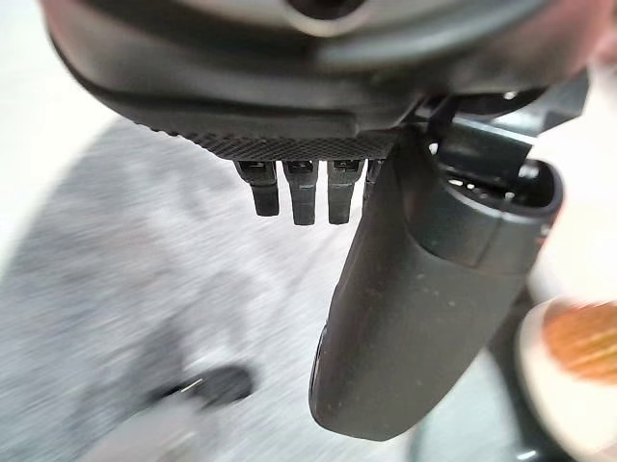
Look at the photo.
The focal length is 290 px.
Input: Estimate the true distance between the spot at pixel (181, 384) and the spot at pixel (132, 383). I need it in cm. Digits only.
Output: 7.4
Input: What is the direct line distance between the spot at pixel (311, 437) and the spot at pixel (67, 332)? I need it in cm. Digits only.
Output: 45.3
Input: What's the distance to the spot at pixel (132, 383) from the camera position? I need it in cm. Digits only.
Output: 48.0
Input: How far is the spot at pixel (67, 332) from me, looking through this camera? I need it in cm. Digits only.
Output: 47.4
